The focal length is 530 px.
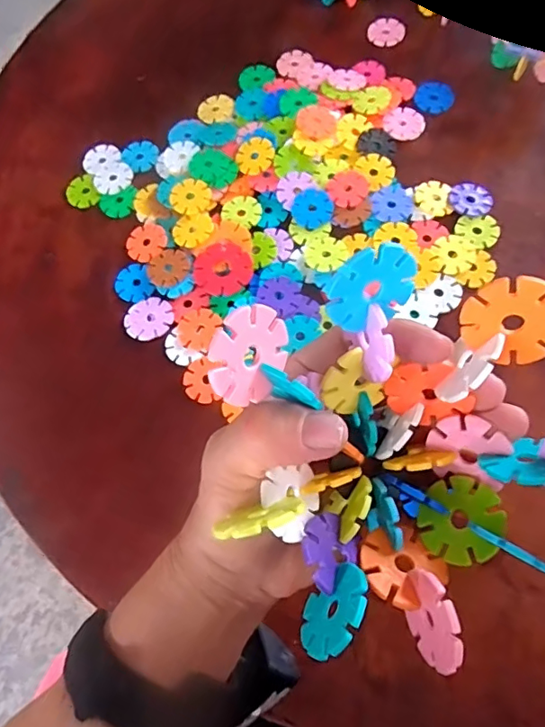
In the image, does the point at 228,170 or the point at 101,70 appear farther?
the point at 101,70

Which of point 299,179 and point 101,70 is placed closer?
point 299,179

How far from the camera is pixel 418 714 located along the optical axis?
0.28 meters

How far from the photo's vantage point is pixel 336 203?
1.316 ft

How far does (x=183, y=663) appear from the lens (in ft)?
0.70

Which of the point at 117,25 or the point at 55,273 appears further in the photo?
the point at 117,25

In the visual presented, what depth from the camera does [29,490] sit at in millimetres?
345

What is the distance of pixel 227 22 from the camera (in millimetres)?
497

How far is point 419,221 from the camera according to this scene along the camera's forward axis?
39.3cm

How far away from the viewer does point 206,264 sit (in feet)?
1.28

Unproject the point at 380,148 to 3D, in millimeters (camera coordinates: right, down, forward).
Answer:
(86, -171, 418)

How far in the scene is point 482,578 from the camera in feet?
0.99

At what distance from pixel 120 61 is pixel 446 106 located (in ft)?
0.97

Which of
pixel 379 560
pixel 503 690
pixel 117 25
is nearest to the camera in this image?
pixel 379 560

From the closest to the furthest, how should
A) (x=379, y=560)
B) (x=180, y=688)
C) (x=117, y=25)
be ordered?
(x=379, y=560) < (x=180, y=688) < (x=117, y=25)

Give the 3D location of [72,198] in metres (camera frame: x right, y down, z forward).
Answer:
(-0.162, -0.134, 0.426)

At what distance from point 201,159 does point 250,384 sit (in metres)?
0.31

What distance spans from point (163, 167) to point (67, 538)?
290 millimetres

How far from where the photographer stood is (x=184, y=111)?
1.547ft

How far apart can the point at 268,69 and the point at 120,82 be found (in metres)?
0.14

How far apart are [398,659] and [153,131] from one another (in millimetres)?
444

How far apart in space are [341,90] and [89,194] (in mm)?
225

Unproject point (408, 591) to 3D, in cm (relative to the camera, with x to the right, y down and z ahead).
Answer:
(4.9, 8.1, 18.7)
